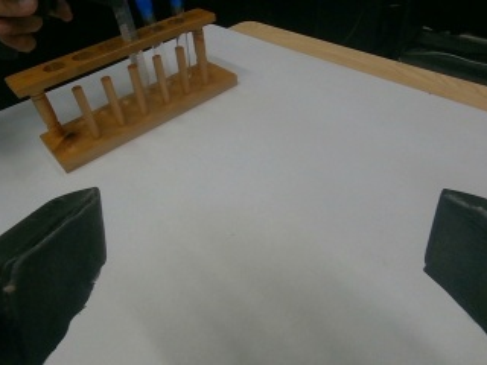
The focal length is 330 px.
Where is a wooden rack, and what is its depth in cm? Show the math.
Location: (78, 140)
Opposite edges: (45, 121), (208, 61)
Span in pixels = √((208 - 45)² + (121 - 61)²) = 174 px
Physical span ≈ 20.1 cm
Depth = focal length × physical span / span in pixels = 330 × 20.1 / 174 = 38.1 cm
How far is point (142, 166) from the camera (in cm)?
33.8
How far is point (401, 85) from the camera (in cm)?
40.8
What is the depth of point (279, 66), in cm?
47.1
